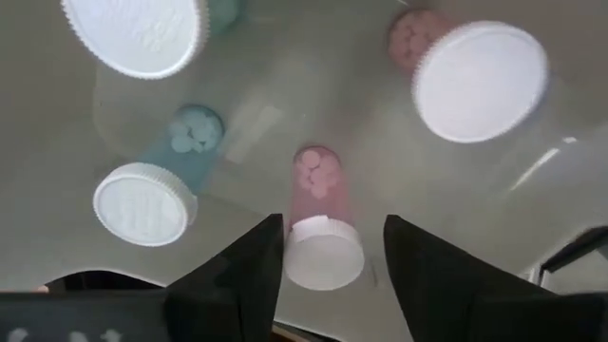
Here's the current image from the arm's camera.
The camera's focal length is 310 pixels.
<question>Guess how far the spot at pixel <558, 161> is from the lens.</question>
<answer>Approximately 165 millimetres</answer>
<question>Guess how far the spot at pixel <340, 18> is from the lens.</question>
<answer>Approximately 126 millimetres</answer>
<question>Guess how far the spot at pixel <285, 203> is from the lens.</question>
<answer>Approximately 179 millimetres</answer>
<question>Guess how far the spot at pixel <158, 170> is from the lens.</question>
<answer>Approximately 115 millimetres</answer>
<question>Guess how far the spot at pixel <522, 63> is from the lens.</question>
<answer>Approximately 66 millimetres</answer>
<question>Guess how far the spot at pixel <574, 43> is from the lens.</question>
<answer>Approximately 132 millimetres</answer>
